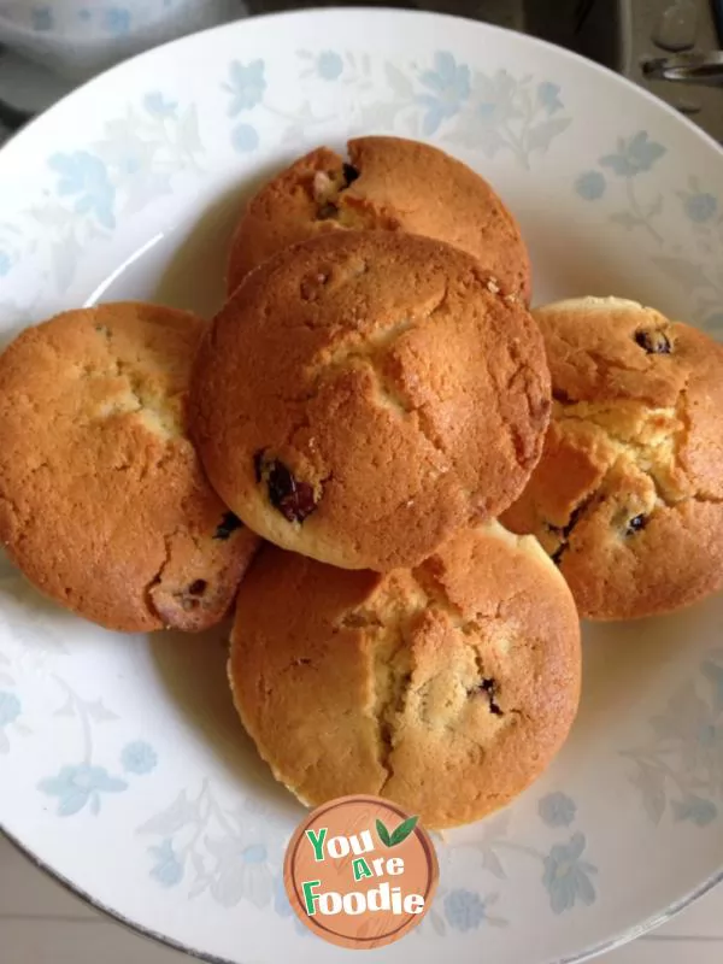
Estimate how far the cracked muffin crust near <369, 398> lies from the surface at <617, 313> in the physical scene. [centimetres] Approx. 6.7 cm
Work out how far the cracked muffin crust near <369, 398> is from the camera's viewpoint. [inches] Approx. 10.9 in
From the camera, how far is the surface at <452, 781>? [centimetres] Approx. 28.6 cm
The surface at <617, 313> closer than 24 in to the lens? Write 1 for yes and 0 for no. 1
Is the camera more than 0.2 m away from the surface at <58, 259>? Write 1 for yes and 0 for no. 1
